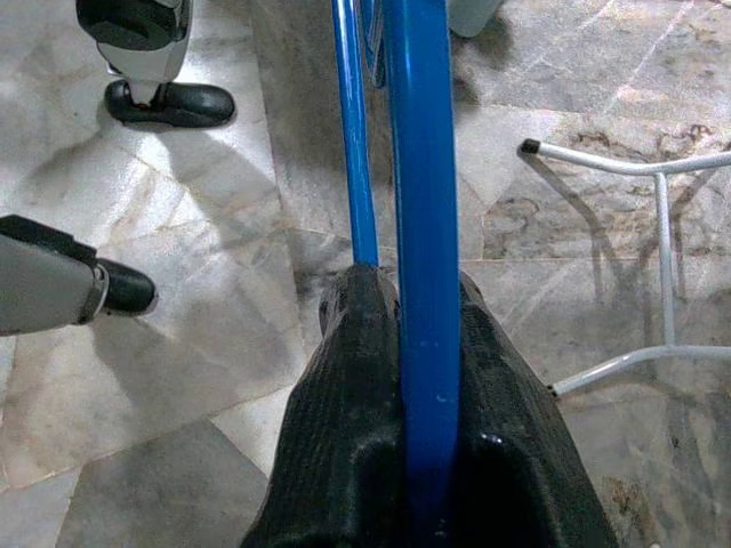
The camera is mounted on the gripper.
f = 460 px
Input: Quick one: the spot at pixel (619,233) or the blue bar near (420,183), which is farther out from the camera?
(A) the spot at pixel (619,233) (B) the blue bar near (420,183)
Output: A
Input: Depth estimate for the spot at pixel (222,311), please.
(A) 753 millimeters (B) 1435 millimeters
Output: A
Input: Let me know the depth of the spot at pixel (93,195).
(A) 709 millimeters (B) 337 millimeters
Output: A
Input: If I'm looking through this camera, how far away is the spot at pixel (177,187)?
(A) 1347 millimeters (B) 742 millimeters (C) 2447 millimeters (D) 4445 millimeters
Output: B
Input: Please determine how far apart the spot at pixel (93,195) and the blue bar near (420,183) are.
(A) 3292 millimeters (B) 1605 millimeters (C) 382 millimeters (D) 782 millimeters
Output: D
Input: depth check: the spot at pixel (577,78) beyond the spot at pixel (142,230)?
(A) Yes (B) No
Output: A
